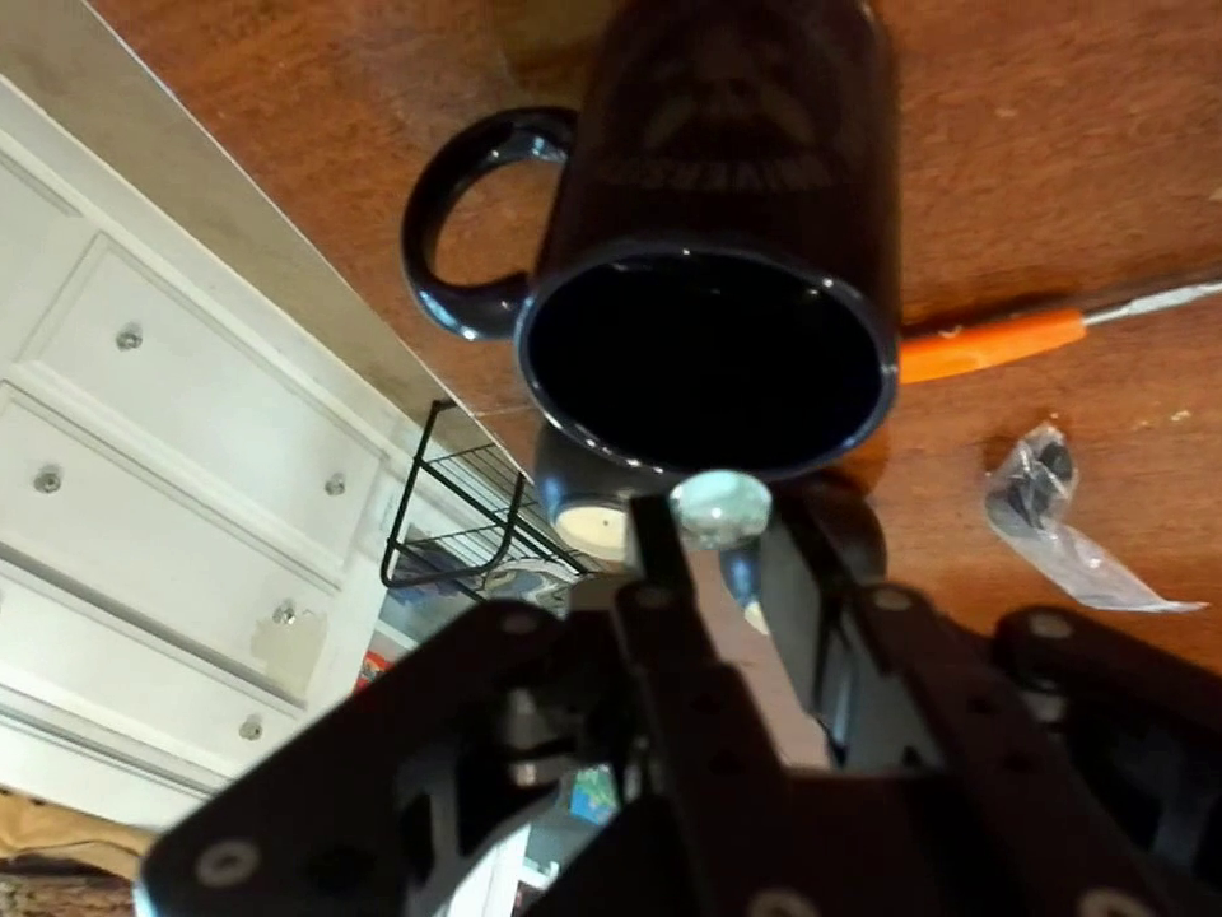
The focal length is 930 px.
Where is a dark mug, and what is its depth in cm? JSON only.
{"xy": [698, 320], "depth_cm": 23.2}
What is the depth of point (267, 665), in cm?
152.0
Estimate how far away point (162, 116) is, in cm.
133.4
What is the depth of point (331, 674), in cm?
162.5
